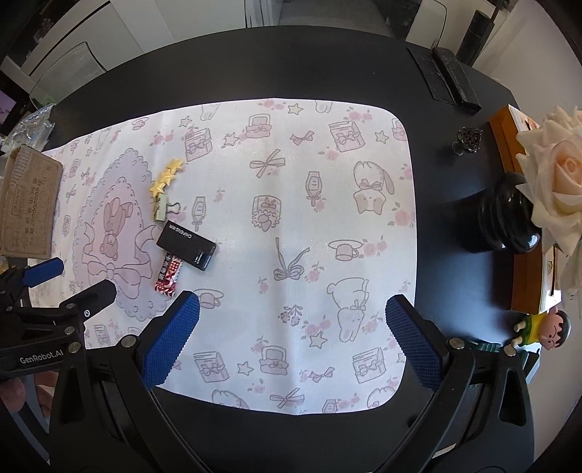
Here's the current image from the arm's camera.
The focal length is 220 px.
### Find which of the point at x=388, y=114 and the point at x=327, y=410 lies farther from the camera.
The point at x=388, y=114

### Find which of the point at x=194, y=89 and the point at x=236, y=320 lies farther from the camera.
The point at x=194, y=89

### Find which of the point at x=162, y=126 and the point at x=325, y=317 lies farther from the camera.
The point at x=162, y=126

### Please verify whether the lens is less than 10 cm from the point at x=230, y=302. (yes/no)
No

### I'm wondering how far the point at x=230, y=302 is from the point at x=236, y=320. Roughly is fine.
2 cm

